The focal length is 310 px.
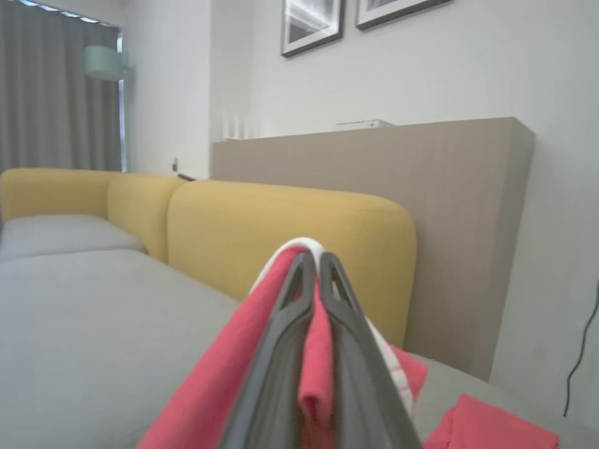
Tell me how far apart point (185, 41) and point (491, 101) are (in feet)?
6.05

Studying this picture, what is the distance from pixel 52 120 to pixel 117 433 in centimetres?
332.0

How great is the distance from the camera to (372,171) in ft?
3.26

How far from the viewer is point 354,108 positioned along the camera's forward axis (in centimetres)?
137.6

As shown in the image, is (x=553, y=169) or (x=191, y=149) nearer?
(x=553, y=169)

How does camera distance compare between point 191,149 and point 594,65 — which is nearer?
point 594,65

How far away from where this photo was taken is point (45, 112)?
276.2cm

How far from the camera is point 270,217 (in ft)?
2.92

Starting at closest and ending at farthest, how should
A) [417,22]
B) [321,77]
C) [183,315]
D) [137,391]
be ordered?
1. [137,391]
2. [183,315]
3. [417,22]
4. [321,77]

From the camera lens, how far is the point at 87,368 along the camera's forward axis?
515mm

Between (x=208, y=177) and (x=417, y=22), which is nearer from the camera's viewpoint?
(x=417, y=22)

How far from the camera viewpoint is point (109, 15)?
2.96 m

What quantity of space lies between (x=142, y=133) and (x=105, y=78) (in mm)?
584

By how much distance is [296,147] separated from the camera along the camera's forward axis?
126.8 centimetres

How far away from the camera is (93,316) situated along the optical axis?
0.70m

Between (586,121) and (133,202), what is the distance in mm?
2048

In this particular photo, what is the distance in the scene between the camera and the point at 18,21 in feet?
8.41

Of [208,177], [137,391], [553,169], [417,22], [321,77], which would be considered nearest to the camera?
[137,391]

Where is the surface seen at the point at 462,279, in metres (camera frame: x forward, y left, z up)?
(0.792, -0.437, -0.149)

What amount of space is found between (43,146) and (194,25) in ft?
6.42

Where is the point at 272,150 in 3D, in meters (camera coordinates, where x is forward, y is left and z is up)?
(1.384, 0.120, 0.329)

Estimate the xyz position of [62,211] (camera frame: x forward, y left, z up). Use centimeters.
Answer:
(224.5, 171.0, 9.2)

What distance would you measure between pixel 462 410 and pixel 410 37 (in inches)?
49.94
